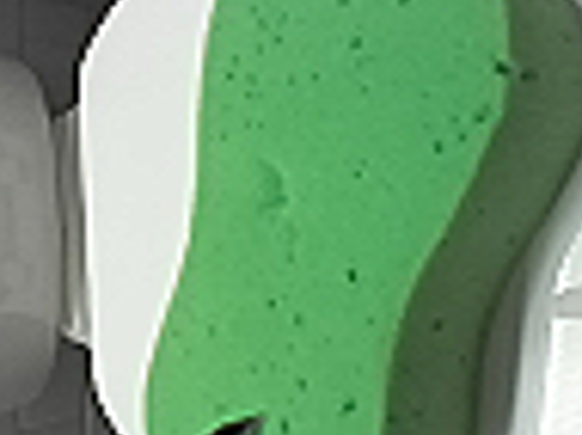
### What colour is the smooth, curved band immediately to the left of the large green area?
White

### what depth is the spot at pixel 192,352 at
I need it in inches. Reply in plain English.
The spot at pixel 192,352 is at a depth of 7.9 inches.

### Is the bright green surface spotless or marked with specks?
Marked with dark specks

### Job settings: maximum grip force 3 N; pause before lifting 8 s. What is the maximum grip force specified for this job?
3 N

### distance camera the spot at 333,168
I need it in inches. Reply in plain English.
From the viewpoint of this photo, the spot at 333,168 is 6.0 inches away.

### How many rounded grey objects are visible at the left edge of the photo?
One

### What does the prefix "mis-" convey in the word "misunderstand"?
It conveys that the action is done wrongly or badly.

